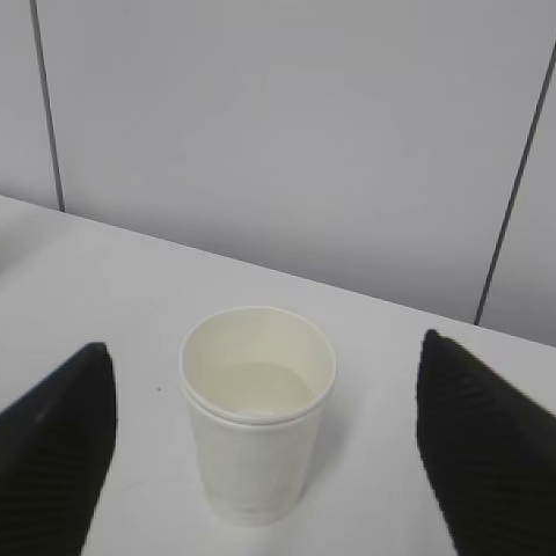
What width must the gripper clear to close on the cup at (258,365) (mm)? 57 mm or so.
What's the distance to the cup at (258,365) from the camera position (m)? The camera is 0.287 m from the cup at (258,365).
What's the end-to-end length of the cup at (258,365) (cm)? Probably 10.4 cm.
